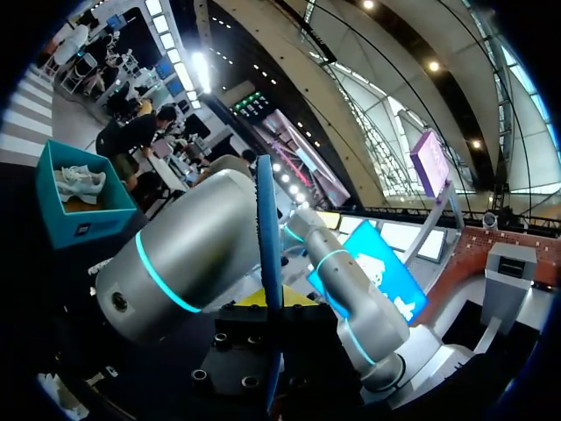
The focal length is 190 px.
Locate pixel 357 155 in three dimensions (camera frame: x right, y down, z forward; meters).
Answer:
(2.607, -1.966, 5.569)

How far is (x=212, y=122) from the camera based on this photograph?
571.5 centimetres

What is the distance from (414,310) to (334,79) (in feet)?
20.214

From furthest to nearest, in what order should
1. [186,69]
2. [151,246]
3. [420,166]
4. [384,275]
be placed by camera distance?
[186,69], [420,166], [384,275], [151,246]

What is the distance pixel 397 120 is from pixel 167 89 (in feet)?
23.655

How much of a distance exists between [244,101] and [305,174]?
137.22 inches

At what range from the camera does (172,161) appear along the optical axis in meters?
2.539

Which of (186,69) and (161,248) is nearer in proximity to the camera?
(161,248)

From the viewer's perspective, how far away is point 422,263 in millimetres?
2089

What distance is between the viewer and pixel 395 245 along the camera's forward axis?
2.888 m

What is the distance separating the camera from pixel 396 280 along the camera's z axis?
1.205 metres

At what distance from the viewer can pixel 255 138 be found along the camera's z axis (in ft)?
19.944

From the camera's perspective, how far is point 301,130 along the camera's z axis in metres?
6.116

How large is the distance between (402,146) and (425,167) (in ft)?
12.085

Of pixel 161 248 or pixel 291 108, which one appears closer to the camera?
pixel 161 248

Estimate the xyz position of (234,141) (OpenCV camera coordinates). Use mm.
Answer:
(-1534, -2529, 5947)

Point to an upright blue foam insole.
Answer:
(269,254)

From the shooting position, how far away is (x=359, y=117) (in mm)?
4797
